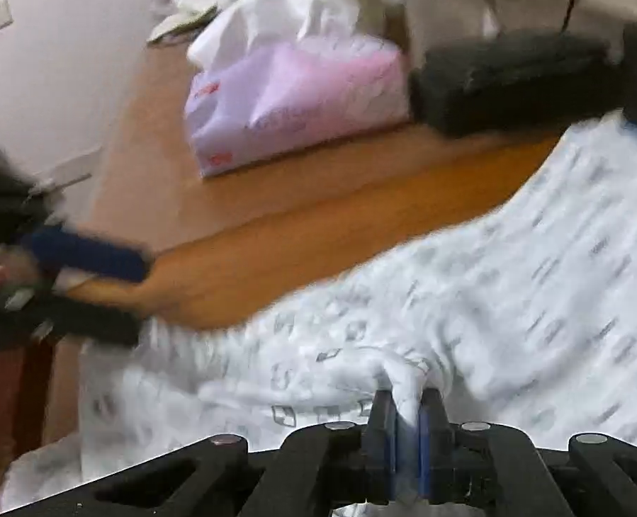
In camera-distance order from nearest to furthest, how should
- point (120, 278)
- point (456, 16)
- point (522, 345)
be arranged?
1. point (522, 345)
2. point (120, 278)
3. point (456, 16)

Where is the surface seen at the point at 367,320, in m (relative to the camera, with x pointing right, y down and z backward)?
(0.019, 0.024, -0.209)

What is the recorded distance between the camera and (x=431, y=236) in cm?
24.8

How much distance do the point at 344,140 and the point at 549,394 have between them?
0.256 metres

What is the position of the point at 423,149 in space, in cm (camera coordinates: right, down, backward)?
(6.8, -7.2, -34.2)

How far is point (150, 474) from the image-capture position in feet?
0.249

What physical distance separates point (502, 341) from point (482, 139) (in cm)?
19.1

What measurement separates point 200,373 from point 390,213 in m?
0.145

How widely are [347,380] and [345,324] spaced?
2.11 inches

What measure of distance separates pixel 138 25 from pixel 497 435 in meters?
1.685

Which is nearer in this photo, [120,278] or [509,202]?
[120,278]

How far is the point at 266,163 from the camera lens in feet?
1.240

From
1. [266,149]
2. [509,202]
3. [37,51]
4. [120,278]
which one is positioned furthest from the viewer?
[37,51]

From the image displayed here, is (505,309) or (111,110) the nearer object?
(505,309)

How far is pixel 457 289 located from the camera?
0.215 m

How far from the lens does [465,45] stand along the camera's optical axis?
1.126ft

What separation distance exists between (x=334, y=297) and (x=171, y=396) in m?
0.080

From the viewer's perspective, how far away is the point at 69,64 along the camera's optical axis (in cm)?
150.1

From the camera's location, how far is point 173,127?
0.496 meters

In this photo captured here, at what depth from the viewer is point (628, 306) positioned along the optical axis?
0.177m

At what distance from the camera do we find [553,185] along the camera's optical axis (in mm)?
244

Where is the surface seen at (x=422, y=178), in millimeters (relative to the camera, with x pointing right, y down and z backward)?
(62, -48, -315)

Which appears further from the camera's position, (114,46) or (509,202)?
(114,46)
